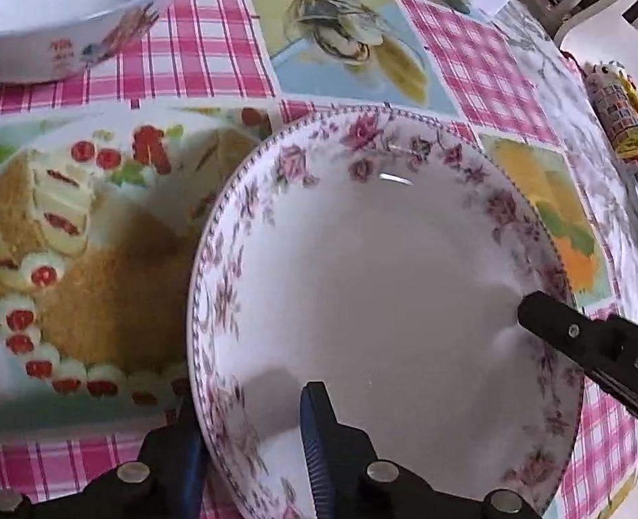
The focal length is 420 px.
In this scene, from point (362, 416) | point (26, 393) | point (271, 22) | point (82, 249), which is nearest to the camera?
point (26, 393)

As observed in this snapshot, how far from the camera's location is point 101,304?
4.62 inches

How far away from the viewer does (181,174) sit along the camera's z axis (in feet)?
0.471

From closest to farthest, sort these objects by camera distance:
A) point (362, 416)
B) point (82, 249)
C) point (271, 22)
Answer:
point (82, 249) < point (362, 416) < point (271, 22)

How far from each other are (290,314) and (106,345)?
0.061 metres

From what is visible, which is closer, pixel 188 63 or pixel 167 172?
pixel 167 172

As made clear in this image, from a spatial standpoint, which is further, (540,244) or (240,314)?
(540,244)

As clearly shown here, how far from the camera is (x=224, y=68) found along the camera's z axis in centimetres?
17.0

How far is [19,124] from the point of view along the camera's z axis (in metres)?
0.123

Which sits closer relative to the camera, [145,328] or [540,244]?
[145,328]

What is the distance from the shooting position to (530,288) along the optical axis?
181 mm

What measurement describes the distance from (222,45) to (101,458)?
18.0 cm

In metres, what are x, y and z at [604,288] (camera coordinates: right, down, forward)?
(0.210, 0.016, 0.251)

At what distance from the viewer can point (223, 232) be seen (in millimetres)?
116

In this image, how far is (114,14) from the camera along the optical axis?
0.094 metres

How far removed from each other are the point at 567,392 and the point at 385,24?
0.763ft

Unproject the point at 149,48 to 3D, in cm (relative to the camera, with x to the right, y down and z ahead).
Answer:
(-7.2, -9.7, 15.9)

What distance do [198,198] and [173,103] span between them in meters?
0.045

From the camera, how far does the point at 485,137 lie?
9.21 inches

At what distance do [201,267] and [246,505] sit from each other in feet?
0.212

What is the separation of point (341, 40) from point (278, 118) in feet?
0.264

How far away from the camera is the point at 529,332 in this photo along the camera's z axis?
0.581 feet

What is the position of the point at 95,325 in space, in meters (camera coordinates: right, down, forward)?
(-0.069, 0.020, 0.114)
